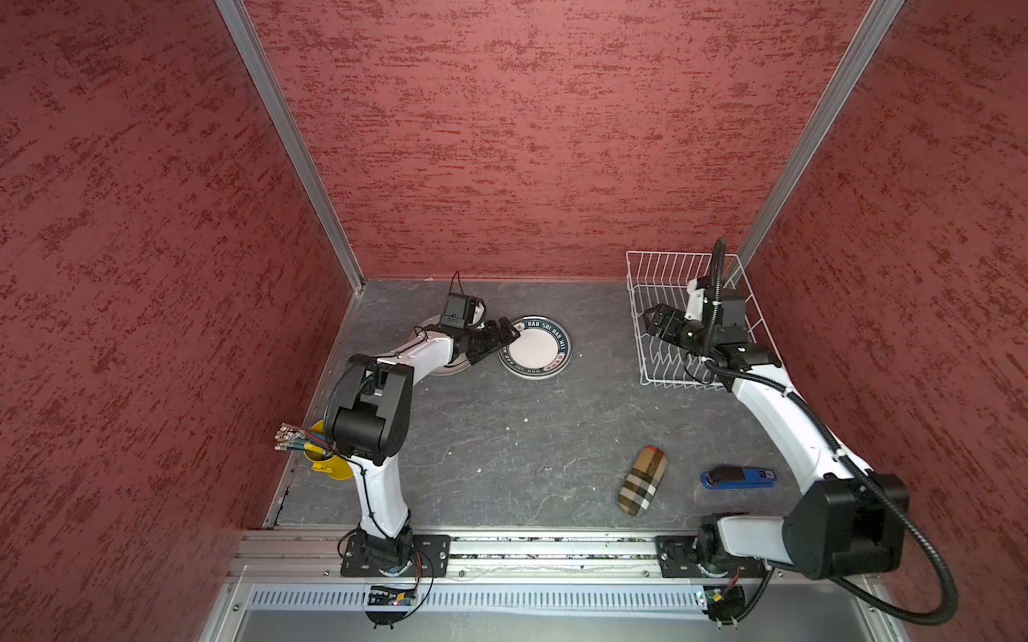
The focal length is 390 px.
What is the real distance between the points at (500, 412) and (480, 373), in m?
0.13
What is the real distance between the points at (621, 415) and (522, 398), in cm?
24.9
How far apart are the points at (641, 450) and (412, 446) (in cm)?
52.8
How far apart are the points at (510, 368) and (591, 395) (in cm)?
21.8
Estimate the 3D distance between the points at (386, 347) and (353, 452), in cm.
56.8
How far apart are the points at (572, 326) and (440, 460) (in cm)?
51.9
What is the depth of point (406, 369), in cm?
55.7
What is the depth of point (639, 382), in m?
1.00
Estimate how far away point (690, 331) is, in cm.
72.0
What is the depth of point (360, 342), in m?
1.09
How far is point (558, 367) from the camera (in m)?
1.00
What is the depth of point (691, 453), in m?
0.90
